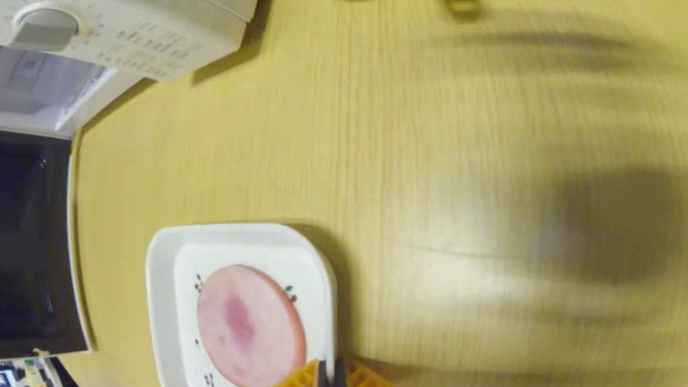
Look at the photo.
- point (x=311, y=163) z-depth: 7 inches.
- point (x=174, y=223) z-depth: 9 inches.
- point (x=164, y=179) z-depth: 9 inches.
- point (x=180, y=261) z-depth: 8 inches.
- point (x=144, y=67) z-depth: 7 inches.
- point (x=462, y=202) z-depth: 5 inches.
